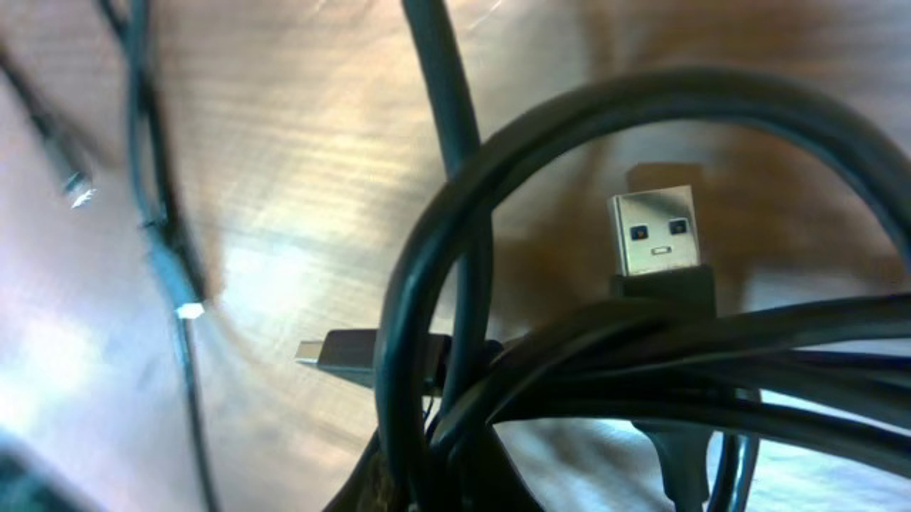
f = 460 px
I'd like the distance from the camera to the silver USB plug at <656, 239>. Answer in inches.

3.0

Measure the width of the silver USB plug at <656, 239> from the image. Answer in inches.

0.5

